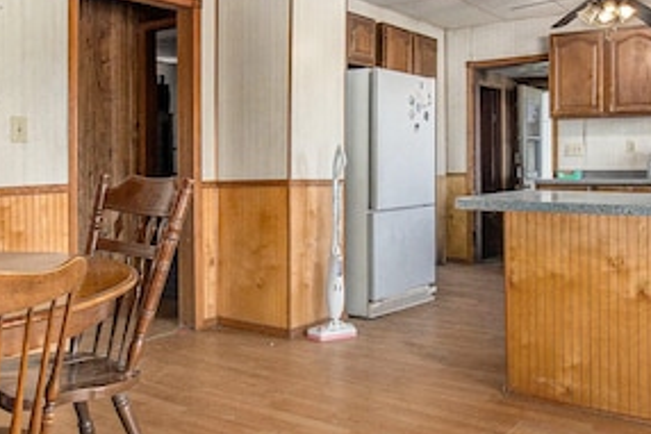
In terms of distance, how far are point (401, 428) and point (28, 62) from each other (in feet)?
8.70

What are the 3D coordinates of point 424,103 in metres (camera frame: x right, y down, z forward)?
(0.78, -0.89, 5.22)

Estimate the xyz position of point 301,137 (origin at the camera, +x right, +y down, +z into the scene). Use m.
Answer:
(-0.14, -0.51, 4.33)

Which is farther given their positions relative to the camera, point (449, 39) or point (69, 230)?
point (449, 39)

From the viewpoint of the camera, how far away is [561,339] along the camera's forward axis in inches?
117

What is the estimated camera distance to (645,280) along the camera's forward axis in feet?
8.95

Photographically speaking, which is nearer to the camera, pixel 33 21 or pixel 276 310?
pixel 33 21

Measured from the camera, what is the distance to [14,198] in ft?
11.8

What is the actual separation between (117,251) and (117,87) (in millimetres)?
2977

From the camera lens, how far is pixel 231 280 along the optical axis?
15.1 feet

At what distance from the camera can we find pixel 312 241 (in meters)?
4.48

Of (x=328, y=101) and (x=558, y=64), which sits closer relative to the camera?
(x=328, y=101)

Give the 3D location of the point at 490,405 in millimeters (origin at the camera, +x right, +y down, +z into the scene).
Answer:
(745, 842, 3016)

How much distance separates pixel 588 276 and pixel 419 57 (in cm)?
402

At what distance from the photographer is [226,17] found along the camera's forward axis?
4.52 meters

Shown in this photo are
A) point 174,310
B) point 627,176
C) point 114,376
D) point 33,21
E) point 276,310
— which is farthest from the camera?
point 627,176

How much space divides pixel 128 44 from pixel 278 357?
2770mm

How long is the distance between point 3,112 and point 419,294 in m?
3.09

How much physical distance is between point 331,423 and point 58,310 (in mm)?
1708

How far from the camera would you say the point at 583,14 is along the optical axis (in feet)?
14.3

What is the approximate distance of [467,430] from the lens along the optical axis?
9.01ft

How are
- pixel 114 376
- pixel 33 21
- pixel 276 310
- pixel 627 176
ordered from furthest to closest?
pixel 627 176
pixel 276 310
pixel 33 21
pixel 114 376

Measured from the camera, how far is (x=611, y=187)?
5.68m
